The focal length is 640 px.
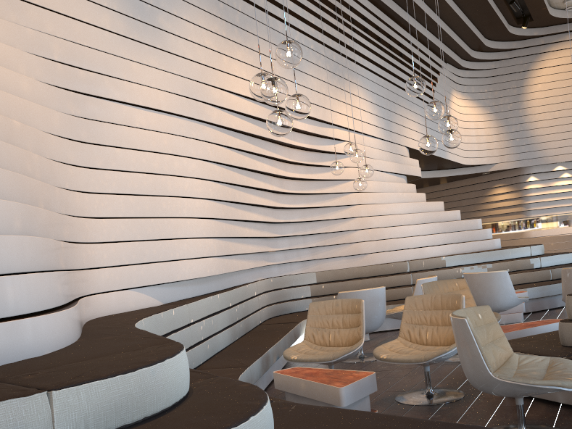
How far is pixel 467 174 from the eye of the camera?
53.7 ft

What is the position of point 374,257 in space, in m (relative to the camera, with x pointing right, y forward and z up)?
(1.30, 9.33, -0.64)

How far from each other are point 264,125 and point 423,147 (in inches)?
90.5

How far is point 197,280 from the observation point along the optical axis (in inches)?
235

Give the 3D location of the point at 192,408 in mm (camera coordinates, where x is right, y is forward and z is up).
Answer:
(-317, 2124, -657)

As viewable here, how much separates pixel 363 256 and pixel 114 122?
16.8 ft

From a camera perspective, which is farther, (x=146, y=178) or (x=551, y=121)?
(x=551, y=121)

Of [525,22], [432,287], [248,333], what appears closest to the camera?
[432,287]

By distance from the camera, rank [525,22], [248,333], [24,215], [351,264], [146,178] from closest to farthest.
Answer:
[24,215] → [146,178] → [248,333] → [351,264] → [525,22]

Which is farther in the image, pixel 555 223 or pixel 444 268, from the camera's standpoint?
pixel 555 223

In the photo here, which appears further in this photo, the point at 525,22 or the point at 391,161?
the point at 525,22

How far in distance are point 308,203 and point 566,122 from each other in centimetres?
985

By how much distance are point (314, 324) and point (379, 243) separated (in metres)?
3.99

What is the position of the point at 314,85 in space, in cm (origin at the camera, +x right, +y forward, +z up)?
(37, 834, 164)

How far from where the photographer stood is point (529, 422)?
3899mm

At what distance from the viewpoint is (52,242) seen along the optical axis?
3.48 meters

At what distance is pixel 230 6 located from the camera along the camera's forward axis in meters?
6.73

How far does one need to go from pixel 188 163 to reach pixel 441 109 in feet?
7.43

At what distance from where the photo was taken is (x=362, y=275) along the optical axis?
922 cm

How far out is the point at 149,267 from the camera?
506cm

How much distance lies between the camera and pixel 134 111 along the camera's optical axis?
5.18 m

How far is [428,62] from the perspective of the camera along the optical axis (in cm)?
1375

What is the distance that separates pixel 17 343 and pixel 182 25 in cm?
406
